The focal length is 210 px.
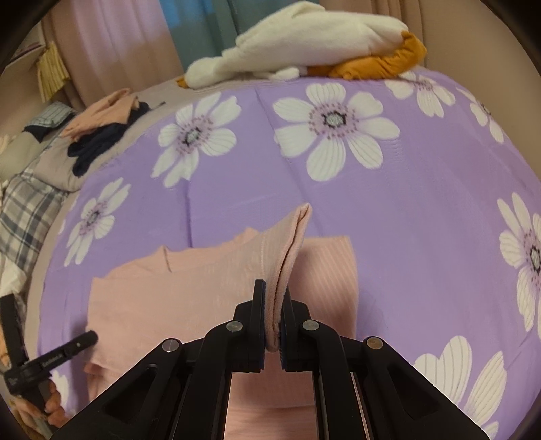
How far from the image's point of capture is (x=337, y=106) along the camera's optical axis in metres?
0.34

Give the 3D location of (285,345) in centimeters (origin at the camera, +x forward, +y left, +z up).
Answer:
(6.9, -0.6, -4.1)

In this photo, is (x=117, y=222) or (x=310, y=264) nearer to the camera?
(x=310, y=264)

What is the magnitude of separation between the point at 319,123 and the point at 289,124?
0.05 m

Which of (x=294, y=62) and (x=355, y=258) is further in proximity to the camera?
(x=294, y=62)

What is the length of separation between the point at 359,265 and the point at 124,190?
0.50m

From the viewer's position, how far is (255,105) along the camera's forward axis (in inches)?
14.61

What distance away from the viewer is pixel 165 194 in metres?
0.35

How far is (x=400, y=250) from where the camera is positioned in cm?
19.9

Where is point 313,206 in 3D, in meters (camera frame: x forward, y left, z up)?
(0.259, -0.055, 0.032)

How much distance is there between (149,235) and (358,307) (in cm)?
31.0

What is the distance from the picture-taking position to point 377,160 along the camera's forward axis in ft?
0.88

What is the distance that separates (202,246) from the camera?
26.0 centimetres

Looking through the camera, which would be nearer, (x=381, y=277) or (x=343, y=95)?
(x=381, y=277)

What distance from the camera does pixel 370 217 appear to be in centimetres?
23.0

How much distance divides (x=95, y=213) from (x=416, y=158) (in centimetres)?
69.0

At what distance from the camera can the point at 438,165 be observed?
0.24m

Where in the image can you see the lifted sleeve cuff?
(287, 250)
